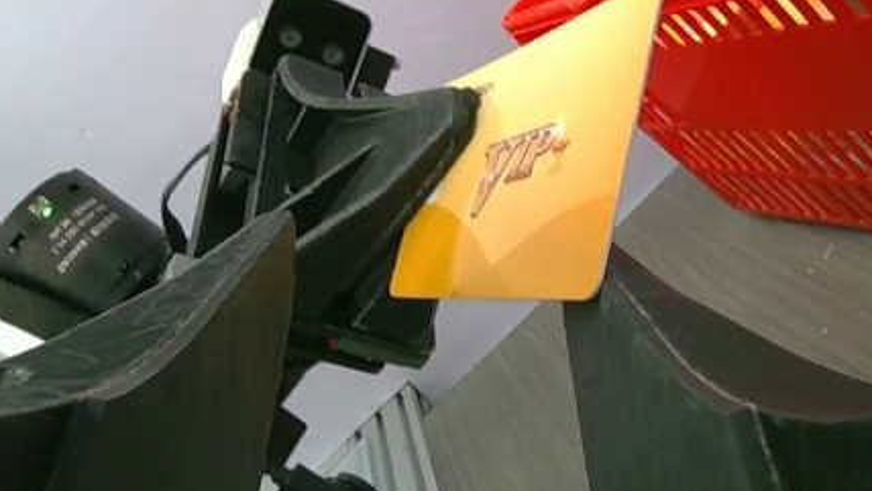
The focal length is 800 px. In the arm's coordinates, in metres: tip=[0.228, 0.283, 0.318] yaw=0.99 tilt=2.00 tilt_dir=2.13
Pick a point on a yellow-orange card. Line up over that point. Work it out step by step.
Yellow-orange card: at (514, 225)
Going straight down, the gripper lands at: (458, 275)
Offset right in the picture ~ 0.015 m
Offset up in the picture ~ -0.005 m (measured in the arm's xy plane; from this camera angle, the point appears above the landing spot)
Picture right, in the arm's axes = (cos(yaw), sin(yaw)) = (cos(0.99), sin(0.99)) = (0.549, 0.836)
Picture up, in the arm's axes = (-sin(yaw), cos(yaw)) = (-0.836, 0.549)
Move = offset right * picture right + offset up * picture up = 0.015 * (0.549, 0.836) + (-0.005) * (-0.836, 0.549) = (0.012, 0.010) m
New position = tip + move = (0.228, 0.283) + (0.012, 0.010) = (0.240, 0.293) m
Length of the move = sqrt(0.012**2 + 0.010**2) = 0.016 m
Already lined up (within 0.02 m)? 0.016 < 0.02, so yes
